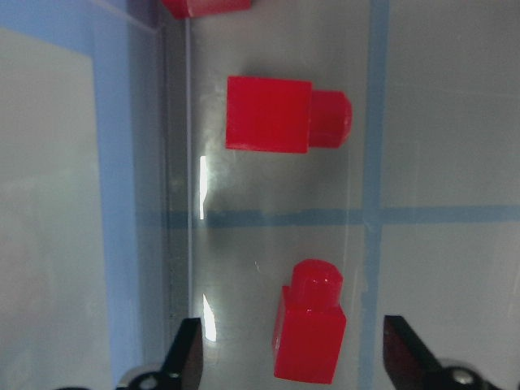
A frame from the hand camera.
<question>In the direction the fingers point, how far is the red block at 309,333 ahead of the jaws? I need it in centimetres.</question>
<answer>Approx. 3.4 centimeters</answer>
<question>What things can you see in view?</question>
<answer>Red blocks, a clear blue-edged container, gripper fingers</answer>
<question>Please state the horizontal and vertical adjustment that aligns the gripper's axis with the red block at 309,333. I need it in centimetres.</question>
<answer>Right: 1.2 centimeters, then down: 1.8 centimeters</answer>
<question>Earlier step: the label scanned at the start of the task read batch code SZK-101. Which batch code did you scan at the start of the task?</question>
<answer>You scanned batch code SZK-101.</answer>
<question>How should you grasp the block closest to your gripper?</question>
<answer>Lower your open fingers on either side of its wider body and close them gently.</answer>
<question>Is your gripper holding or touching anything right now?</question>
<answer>No, your gripper's fingers are open and not holding anything.</answer>
